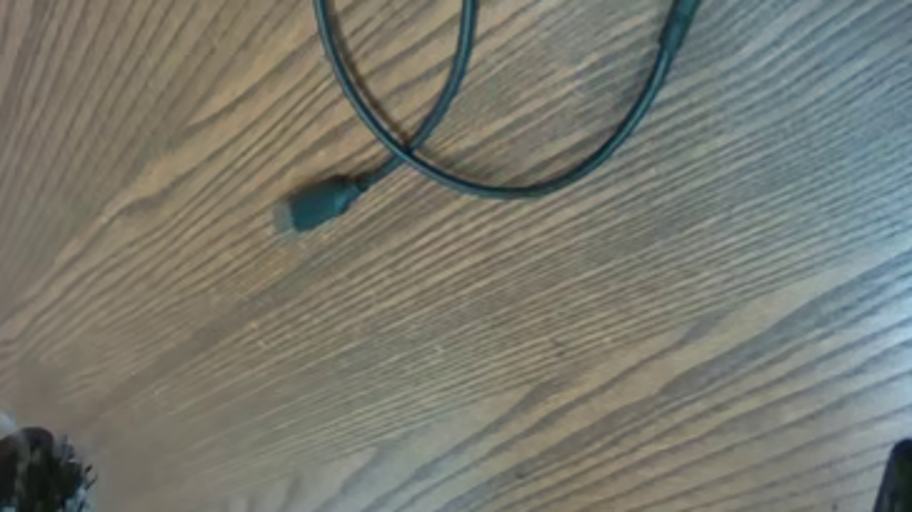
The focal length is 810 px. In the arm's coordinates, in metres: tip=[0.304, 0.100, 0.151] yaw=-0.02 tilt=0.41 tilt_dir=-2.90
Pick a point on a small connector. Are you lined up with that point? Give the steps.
Small connector: pixel (326, 198)
Spot straight below the gripper: (720, 36)
Offset right in the picture ≈ -0.136 m
Offset up in the picture ≈ -0.087 m
Picture right, in the arm's axes = (cos(yaw), sin(yaw)) = (cos(-0.02), sin(-0.02)) = (1.000, -0.020)
Picture up, in the arm's axes = (-sin(yaw), cos(yaw)) = (0.020, 1.000)
Move = offset right * picture right + offset up * picture up = -0.136 * (1.000, -0.020) + (-0.087) * (0.020, 1.000) = (-0.138, -0.084) m
Goal = tip + move = (0.304, 0.100) + (-0.138, -0.084) = (0.166, 0.016) m
Distance to move = sqrt((-0.138)^2 + (-0.084)^2) = 0.162 m
Lined up (within 0.02 m)? 0.162 >= 0.02, so no
